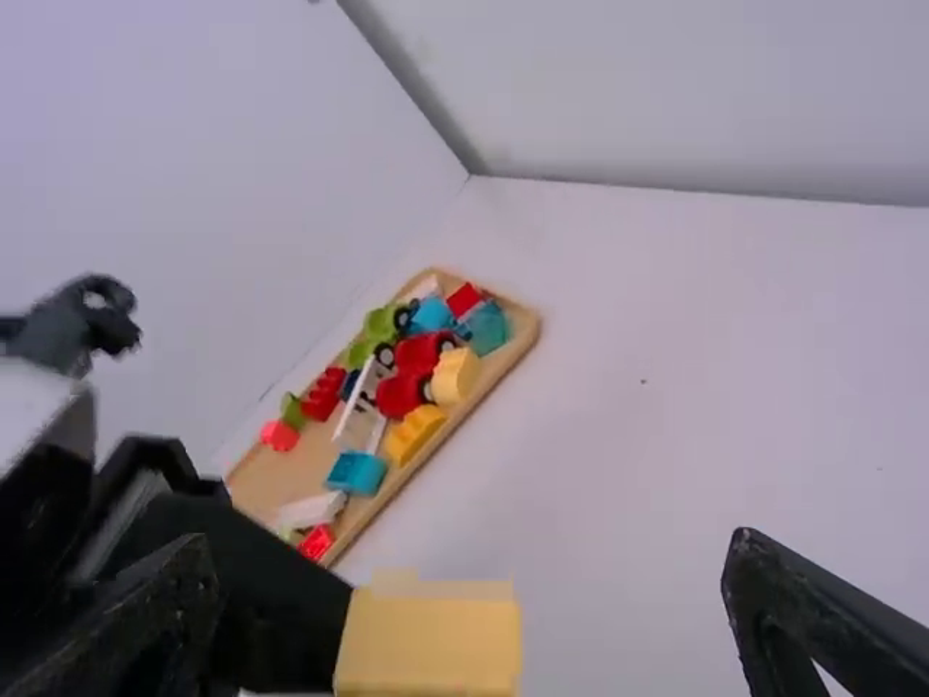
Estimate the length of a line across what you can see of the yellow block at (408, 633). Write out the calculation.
Actual size ≈ 3.3 cm
Opposite edges: (344, 633), (520, 633)
Apparent size = 520 - 344 = 176 px
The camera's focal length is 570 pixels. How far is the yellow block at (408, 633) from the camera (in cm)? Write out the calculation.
Depth = focal length · actual size / apparent size = 570 · 3.3 / 176 = 10.7 cm
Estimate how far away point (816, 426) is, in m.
0.300
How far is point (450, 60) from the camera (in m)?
0.674
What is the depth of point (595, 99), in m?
0.536
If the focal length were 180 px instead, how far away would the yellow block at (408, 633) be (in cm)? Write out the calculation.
Depth = focal length · actual size / apparent size = 180 · 3.3 / 176 = 3.4 cm
